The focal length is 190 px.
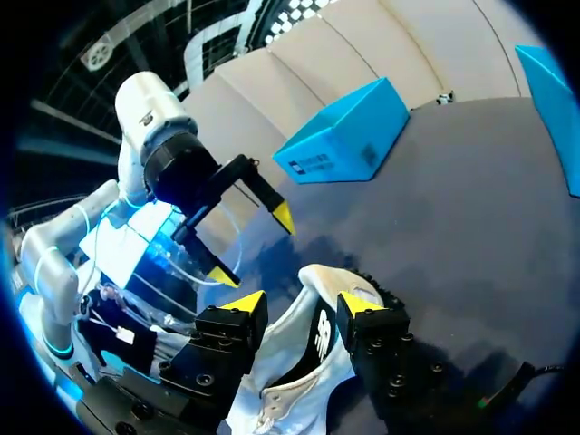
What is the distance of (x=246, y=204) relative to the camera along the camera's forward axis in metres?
1.852

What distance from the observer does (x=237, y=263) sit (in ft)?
2.049

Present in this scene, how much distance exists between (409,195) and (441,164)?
0.091 metres

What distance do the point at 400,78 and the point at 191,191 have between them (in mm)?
2610

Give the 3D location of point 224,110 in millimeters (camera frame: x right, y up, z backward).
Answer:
(-736, 1060, -1456)

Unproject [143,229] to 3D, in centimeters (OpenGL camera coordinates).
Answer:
(-142.4, -6.0, -127.0)

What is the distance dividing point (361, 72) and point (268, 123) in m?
1.343

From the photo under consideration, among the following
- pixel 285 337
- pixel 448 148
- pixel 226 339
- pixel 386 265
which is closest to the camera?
pixel 226 339

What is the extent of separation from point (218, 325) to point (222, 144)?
184.6 cm

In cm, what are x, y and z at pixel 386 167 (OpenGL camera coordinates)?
(18.2, 12.1, -37.5)

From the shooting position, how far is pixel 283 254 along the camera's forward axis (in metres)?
0.450

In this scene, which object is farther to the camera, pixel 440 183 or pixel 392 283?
pixel 440 183

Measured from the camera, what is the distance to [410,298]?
0.181 meters

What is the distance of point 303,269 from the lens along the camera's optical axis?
0.154 meters

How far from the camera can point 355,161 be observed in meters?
0.370

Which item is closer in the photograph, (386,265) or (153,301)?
(386,265)

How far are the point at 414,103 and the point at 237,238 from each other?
2.584 metres

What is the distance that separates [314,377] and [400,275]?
0.530 ft

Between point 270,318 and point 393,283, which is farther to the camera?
point 270,318

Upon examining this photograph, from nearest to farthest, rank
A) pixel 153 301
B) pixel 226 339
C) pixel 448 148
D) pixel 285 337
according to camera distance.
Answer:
pixel 226 339 < pixel 285 337 < pixel 448 148 < pixel 153 301

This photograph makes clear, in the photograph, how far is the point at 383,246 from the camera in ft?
0.848

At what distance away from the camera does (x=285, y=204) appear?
0.676 feet

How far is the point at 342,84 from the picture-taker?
180.5 centimetres
